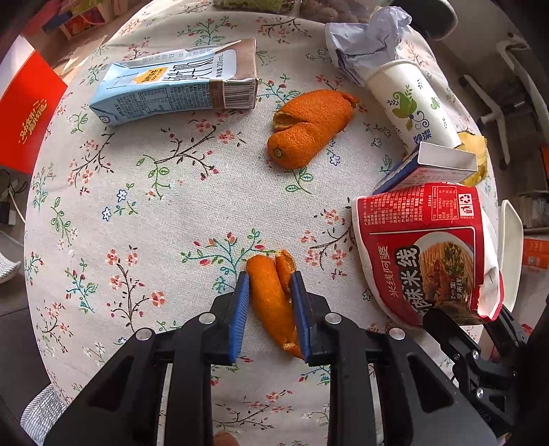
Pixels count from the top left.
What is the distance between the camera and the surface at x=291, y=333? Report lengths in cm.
Close to 11.0 cm.

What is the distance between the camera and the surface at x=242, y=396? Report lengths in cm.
Close to 12.1 cm.

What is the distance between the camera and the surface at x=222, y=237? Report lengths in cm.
Close to 12.7 cm.

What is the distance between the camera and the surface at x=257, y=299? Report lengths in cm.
Close to 11.5 cm.

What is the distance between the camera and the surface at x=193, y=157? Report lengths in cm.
Close to 12.6 cm.

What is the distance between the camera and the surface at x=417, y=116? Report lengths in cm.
Close to 11.0 cm.

